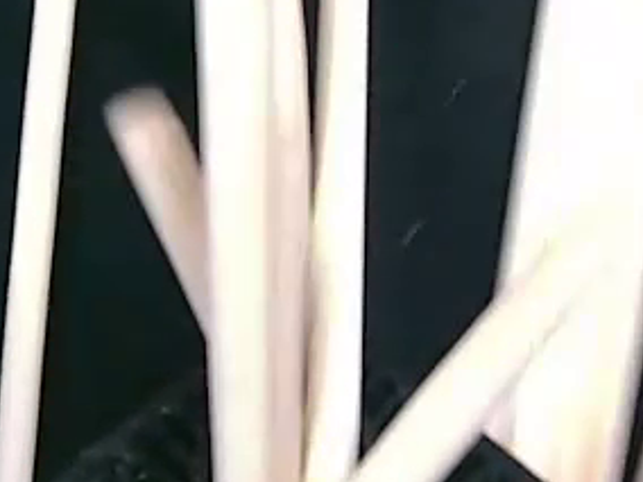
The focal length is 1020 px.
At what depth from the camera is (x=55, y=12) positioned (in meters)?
0.154

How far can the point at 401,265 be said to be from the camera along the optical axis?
15.8cm

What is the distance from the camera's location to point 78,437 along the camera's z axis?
0.516ft

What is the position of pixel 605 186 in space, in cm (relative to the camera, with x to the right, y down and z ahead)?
(4.5, -0.9, 15.9)

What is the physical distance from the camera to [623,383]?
16.0 cm

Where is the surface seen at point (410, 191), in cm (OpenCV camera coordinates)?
(1.4, -0.8, 15.8)

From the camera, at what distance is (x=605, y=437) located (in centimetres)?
16.0

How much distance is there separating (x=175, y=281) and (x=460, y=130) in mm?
50

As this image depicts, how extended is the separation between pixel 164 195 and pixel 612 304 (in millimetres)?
72

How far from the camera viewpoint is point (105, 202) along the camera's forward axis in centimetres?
15.6

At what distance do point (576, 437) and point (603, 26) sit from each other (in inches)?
2.57

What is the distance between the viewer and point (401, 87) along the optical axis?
0.515 feet

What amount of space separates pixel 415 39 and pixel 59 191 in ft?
0.191

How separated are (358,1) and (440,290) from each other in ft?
0.150

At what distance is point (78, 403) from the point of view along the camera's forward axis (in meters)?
0.157

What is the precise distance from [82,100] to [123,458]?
0.063 meters

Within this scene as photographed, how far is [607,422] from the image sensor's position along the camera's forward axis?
16.0 cm

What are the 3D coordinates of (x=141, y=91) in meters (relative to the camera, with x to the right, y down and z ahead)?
(-0.027, -0.022, 0.155)
